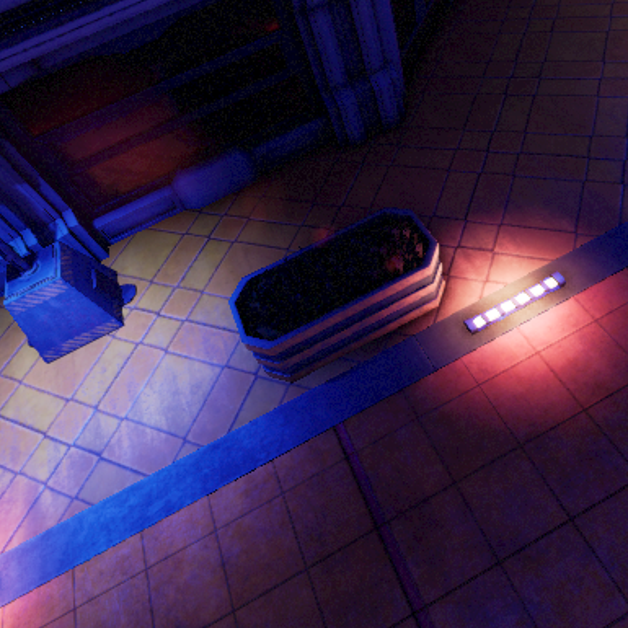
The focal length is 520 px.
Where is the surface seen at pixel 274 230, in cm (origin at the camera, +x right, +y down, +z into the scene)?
(-52, -121, 733)

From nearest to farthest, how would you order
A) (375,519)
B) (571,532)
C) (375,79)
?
(571,532)
(375,519)
(375,79)

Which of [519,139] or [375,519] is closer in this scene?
[375,519]

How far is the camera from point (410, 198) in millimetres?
6911

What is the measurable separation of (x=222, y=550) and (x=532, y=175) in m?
5.58

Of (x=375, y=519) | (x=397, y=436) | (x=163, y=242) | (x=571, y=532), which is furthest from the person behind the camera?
(x=163, y=242)

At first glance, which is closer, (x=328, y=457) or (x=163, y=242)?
(x=328, y=457)

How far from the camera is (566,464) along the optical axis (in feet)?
15.2

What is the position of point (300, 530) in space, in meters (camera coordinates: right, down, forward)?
(-0.08, 1.94, 5.10)

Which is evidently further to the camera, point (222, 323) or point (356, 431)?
point (222, 323)

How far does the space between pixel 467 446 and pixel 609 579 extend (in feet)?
4.79

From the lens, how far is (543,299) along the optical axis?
5.51m

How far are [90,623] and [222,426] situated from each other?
6.45ft

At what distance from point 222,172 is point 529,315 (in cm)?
481

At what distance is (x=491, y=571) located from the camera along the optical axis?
4.44m

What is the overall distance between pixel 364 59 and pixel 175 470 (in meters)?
5.76

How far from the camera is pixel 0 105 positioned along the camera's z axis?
6368mm

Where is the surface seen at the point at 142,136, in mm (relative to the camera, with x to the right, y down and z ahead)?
(-2342, -2503, 7237)

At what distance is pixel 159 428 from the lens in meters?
6.16

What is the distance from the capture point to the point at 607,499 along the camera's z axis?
441 centimetres

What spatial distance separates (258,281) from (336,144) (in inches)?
129

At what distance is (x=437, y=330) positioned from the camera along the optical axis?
571 cm

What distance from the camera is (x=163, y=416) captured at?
20.4 feet
